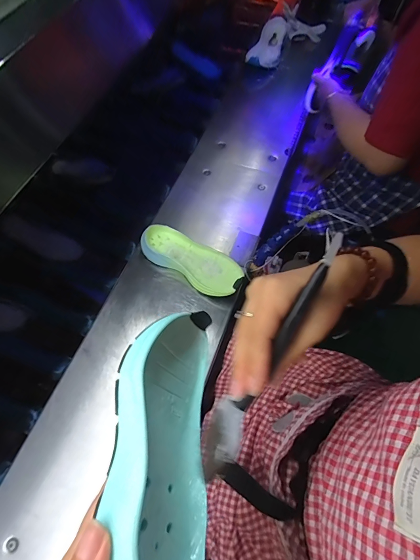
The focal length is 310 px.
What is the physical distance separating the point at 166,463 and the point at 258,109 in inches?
38.23

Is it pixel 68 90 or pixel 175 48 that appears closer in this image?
pixel 68 90

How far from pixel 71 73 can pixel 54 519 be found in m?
1.037

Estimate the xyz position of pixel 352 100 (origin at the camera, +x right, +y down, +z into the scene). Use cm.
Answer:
(32.3, -40.6, 71.1)

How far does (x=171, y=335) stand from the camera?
0.272 m

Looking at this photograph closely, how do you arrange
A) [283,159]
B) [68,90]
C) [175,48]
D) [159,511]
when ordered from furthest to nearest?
1. [175,48]
2. [68,90]
3. [283,159]
4. [159,511]

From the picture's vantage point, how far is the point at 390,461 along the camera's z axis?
0.730ft

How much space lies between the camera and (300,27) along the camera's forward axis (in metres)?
1.069

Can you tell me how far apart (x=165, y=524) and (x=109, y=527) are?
45 millimetres

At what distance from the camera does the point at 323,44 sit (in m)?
1.103

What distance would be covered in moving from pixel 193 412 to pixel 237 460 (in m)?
0.282

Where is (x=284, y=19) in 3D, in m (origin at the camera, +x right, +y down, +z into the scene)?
(0.254, -0.891, 1.072)

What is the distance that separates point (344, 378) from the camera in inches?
19.34

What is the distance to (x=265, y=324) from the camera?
0.217 m

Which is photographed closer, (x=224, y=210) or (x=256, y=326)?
(x=256, y=326)

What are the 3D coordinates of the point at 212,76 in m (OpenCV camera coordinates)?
(0.007, -0.680, 1.049)

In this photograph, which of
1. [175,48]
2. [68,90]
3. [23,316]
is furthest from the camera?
[175,48]

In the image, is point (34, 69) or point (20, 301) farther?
point (34, 69)

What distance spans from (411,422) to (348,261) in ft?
0.427

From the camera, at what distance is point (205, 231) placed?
0.696 metres

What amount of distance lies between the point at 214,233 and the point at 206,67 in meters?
0.702

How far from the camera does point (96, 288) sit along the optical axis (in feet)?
2.266

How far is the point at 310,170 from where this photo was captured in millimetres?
985
